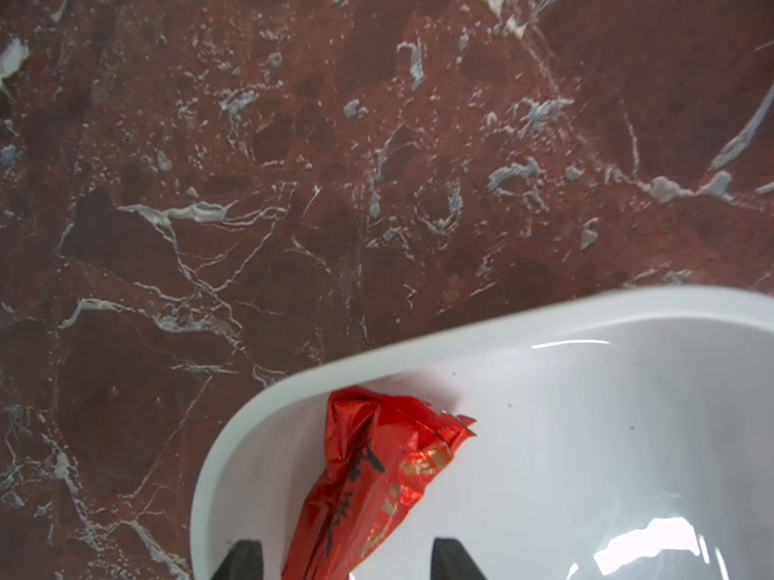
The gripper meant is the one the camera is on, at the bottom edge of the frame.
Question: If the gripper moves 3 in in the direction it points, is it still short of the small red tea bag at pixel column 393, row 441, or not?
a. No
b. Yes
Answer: a

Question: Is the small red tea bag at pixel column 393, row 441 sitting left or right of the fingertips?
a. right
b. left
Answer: a

